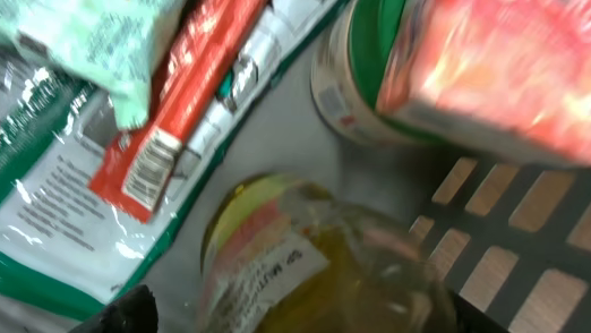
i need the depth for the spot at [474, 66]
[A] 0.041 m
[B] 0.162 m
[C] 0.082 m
[C]
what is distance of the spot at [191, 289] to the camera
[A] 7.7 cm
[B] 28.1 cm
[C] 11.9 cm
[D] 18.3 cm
[D]
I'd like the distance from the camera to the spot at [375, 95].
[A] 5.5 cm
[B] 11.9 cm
[B]
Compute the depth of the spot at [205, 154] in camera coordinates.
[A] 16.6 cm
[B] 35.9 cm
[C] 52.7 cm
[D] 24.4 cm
[A]
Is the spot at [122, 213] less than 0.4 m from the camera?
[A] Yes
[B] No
[A]
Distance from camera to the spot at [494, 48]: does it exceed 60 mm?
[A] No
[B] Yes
[B]
